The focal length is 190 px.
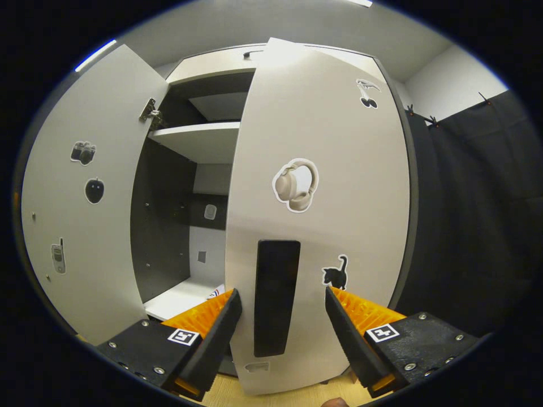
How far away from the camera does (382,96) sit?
193 mm

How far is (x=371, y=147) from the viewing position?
0.603ft

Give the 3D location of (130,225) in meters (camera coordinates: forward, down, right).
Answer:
(0.295, 0.051, -0.301)

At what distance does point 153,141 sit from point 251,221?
1.209 feet

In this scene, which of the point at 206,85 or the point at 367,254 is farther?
the point at 206,85

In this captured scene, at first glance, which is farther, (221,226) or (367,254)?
(221,226)

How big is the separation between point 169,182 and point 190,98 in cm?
28.1

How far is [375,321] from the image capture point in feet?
0.24

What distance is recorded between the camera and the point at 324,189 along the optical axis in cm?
17.5

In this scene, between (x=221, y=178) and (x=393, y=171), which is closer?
(x=393, y=171)

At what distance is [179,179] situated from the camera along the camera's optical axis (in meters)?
0.48

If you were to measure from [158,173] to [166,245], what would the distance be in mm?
222

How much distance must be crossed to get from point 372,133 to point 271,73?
6.27 inches

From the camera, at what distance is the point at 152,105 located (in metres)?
0.28

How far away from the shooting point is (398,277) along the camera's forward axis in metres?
0.18

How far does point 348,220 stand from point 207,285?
1.731ft

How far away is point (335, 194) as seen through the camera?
17.6cm

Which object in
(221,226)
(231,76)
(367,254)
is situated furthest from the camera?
(221,226)

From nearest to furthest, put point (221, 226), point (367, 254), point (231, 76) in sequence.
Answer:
1. point (367, 254)
2. point (231, 76)
3. point (221, 226)

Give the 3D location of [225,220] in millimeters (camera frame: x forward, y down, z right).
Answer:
(558, 60, -147)

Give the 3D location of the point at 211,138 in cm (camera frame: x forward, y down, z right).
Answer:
(35.3, -16.0, -13.0)

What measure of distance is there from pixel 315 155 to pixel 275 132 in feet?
0.16

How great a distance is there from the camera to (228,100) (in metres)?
0.43
